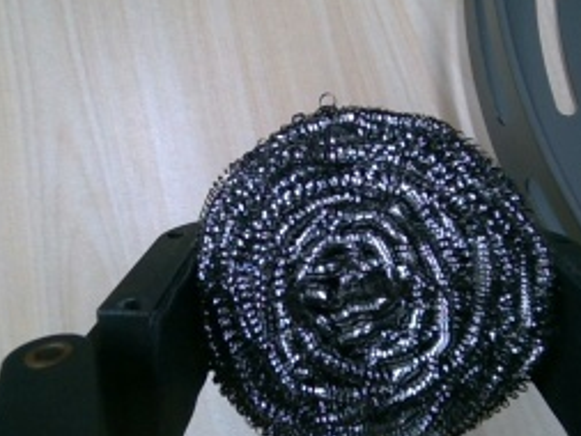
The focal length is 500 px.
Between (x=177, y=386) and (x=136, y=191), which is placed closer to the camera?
(x=177, y=386)

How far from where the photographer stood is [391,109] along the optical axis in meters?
0.19

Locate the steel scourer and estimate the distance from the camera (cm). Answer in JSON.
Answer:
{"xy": [375, 287], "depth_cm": 7.0}

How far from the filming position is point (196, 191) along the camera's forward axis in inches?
7.80

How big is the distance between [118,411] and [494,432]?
0.15m

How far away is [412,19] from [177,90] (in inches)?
3.87

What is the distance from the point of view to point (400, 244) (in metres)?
0.07

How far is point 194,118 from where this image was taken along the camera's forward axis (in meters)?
0.20

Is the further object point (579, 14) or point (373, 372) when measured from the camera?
point (579, 14)

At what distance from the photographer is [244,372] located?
0.249 ft

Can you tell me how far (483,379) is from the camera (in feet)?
0.24

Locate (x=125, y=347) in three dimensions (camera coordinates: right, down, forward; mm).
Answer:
(-22, 18, 68)

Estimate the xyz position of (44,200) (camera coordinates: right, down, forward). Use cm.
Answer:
(-10.0, -0.7, 20.7)

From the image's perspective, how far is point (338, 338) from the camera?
0.07 meters

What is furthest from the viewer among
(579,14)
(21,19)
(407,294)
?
(21,19)

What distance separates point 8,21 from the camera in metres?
0.22

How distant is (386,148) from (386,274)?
0.02m

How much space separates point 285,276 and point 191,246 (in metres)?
0.02
